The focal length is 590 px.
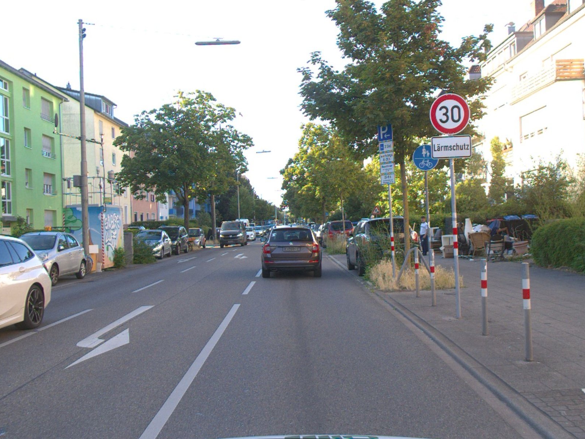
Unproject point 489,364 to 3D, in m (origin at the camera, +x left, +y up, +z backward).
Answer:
(-2.02, -1.42, -6.02)

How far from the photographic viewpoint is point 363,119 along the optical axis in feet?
42.7

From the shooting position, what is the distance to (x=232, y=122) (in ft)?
135

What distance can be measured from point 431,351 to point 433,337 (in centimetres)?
91

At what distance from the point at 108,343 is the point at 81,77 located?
16559mm

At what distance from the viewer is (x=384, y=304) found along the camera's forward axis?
1085 centimetres

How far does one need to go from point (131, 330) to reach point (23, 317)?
1.66m

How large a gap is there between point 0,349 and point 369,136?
404 inches

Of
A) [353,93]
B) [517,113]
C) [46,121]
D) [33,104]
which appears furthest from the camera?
[46,121]

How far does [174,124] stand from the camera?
39.1 m

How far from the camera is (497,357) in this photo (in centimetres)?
626

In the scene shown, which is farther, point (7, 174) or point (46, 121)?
point (46, 121)

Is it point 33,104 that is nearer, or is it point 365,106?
point 365,106

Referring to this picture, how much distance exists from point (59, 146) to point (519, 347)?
4699 cm

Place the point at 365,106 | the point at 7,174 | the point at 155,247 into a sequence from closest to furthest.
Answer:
the point at 365,106, the point at 155,247, the point at 7,174

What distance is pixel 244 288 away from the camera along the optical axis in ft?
46.8

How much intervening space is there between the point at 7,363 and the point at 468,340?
536cm

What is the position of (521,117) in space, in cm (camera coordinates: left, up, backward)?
(-1275, 540, -3263)

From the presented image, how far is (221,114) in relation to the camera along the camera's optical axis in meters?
42.4

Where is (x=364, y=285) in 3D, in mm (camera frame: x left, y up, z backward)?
(-1749, -1533, -14342)

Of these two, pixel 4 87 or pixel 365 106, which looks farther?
pixel 4 87

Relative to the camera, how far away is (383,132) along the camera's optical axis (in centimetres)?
1340

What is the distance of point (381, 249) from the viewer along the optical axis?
16.0 metres
